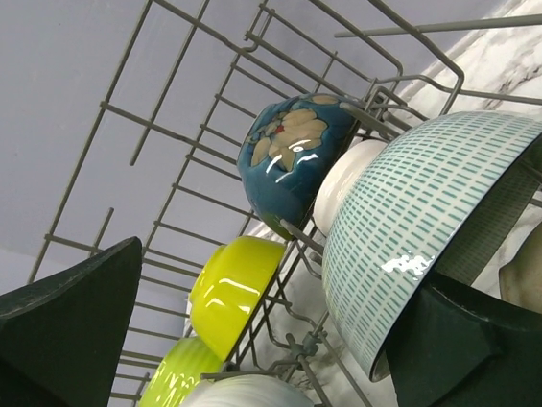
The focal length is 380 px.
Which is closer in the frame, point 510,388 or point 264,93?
point 510,388

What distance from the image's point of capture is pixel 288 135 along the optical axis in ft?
0.84

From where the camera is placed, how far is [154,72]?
0.38 metres

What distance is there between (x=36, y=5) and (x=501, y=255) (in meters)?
0.43

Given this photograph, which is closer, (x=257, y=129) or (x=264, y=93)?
(x=257, y=129)

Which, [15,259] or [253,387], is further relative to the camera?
[15,259]

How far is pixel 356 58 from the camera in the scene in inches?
14.16

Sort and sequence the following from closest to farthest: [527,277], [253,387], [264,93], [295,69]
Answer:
[527,277]
[253,387]
[295,69]
[264,93]

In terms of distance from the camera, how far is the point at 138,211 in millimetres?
533

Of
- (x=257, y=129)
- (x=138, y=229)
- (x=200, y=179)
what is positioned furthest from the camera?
(x=138, y=229)

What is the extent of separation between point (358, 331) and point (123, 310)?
80mm

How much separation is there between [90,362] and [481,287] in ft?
0.76

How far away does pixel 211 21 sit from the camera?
0.34 meters

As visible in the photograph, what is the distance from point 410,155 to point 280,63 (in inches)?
10.41

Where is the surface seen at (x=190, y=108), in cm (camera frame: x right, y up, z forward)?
(-8.8, 10.4, 41.1)

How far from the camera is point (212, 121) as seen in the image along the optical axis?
0.42 metres

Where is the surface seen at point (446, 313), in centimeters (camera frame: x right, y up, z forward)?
(3.9, -2.4, 8.3)

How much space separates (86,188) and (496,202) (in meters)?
0.48

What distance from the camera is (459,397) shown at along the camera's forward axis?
0.08m

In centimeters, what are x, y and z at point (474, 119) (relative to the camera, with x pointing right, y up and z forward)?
(6.4, 2.6, 11.7)

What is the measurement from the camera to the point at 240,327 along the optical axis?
0.929 ft

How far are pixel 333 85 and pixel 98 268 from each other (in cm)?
29.8

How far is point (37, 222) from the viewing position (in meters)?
0.55
